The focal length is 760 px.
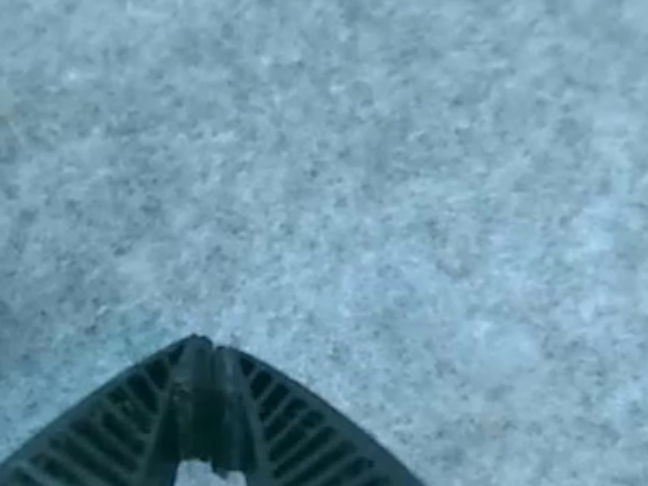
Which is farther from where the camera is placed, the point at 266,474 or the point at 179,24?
the point at 179,24

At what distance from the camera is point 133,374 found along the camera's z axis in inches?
4.30

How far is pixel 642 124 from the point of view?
133 mm

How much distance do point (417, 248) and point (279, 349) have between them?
0.03 metres

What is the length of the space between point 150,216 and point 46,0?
41 mm

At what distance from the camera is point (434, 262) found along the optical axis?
0.13 m

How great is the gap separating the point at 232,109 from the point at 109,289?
0.04 m

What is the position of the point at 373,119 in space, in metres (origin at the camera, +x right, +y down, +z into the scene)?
(0.008, -0.021, 0.131)

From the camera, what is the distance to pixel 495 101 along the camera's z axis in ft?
0.43

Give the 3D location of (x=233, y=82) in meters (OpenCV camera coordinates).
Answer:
(-0.015, -0.027, 0.129)

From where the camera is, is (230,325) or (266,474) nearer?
(266,474)

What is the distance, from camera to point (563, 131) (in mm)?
132

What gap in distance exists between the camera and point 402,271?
132 millimetres

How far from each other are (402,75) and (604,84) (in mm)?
34

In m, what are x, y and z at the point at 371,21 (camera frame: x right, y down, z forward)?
(0.008, -0.038, 0.130)

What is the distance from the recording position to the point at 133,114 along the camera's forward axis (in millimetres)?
129

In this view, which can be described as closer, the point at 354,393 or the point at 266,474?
the point at 266,474

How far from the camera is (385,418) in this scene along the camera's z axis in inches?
5.25

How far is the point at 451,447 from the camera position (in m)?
0.13

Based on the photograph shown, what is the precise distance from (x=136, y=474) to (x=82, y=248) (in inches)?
1.98

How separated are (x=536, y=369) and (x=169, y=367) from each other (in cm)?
6.2
